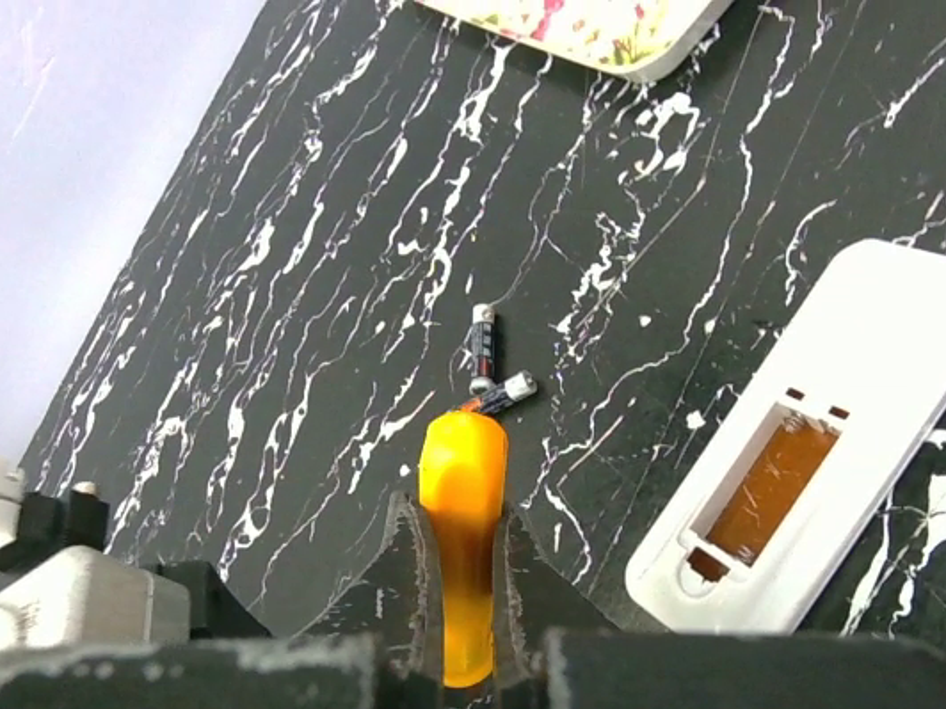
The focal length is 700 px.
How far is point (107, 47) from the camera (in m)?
0.614
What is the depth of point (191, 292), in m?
0.532
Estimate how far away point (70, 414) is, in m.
0.596
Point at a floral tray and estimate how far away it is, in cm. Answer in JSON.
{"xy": [635, 39], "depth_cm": 32.1}
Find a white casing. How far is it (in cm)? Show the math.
Location: (897, 320)
Endpoints: (745, 391), (889, 489)
Size in pixels = sqrt((889 - 745)^2 + (489 - 391)^2) = 174 px
Actual size ≈ 4.8 cm
Distance = focal length * actual size / size in pixels = 700 * 4.8 / 174 = 19.3 cm
